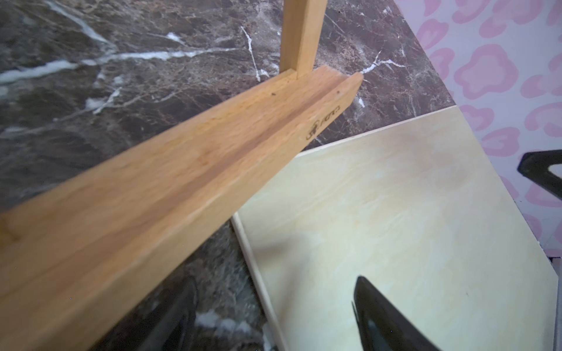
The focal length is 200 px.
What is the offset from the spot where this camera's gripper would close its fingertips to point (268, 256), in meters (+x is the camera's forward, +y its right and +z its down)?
(0.021, -0.004, -0.005)

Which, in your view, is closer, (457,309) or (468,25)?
(457,309)

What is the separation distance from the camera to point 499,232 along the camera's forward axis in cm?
26.7

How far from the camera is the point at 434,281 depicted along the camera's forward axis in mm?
176

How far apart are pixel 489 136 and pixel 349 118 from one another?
1.352 feet

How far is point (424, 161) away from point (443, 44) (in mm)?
357

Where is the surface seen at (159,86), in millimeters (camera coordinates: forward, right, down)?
(126, -74, -53)

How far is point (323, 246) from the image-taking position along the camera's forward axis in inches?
5.33

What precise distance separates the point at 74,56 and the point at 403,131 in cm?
29.5

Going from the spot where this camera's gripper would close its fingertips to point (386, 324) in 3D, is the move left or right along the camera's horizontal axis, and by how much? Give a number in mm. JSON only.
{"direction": "right", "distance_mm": 40}

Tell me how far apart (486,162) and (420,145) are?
0.193 m

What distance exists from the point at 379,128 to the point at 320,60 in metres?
0.096

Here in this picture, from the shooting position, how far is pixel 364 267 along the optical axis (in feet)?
0.476

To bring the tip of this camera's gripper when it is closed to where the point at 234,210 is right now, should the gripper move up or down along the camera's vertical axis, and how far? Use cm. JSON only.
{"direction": "up", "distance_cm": 3.7}

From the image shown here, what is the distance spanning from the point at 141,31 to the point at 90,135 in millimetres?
78

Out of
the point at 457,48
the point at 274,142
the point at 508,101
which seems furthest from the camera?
the point at 457,48

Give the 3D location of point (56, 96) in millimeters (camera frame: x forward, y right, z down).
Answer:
(100, -111, -38)

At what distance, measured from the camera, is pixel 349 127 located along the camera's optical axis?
0.664ft

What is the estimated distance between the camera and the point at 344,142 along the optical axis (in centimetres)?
17.9

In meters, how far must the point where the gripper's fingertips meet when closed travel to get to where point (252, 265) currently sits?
0.021

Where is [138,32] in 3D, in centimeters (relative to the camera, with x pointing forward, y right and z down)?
(13.1, -9.1, -8.9)

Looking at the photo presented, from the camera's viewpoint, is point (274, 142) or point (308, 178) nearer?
point (274, 142)

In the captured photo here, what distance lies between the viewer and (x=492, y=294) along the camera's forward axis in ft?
0.699

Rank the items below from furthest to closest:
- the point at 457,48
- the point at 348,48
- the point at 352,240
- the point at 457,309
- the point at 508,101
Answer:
the point at 457,48, the point at 508,101, the point at 348,48, the point at 457,309, the point at 352,240

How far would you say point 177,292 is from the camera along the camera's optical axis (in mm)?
80

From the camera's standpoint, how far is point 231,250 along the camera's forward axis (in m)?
0.113

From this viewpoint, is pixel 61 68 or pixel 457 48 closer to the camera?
pixel 61 68
